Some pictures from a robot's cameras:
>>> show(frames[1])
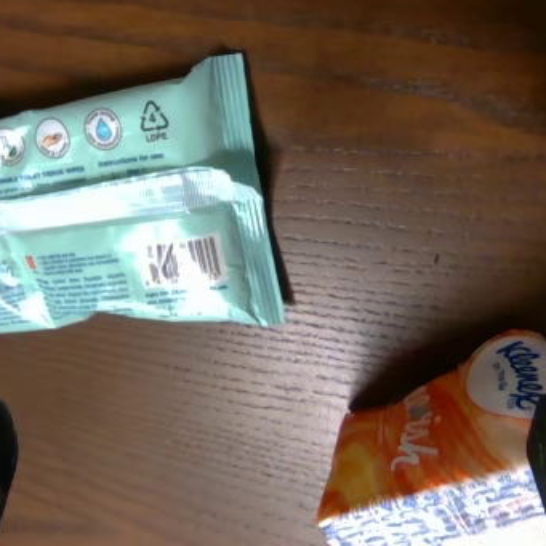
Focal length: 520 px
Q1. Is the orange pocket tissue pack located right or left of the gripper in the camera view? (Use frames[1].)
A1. Right.

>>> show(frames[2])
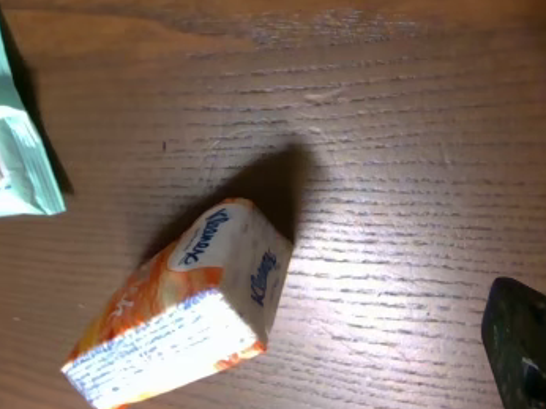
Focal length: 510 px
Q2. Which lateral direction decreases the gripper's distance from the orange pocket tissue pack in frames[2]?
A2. Left.

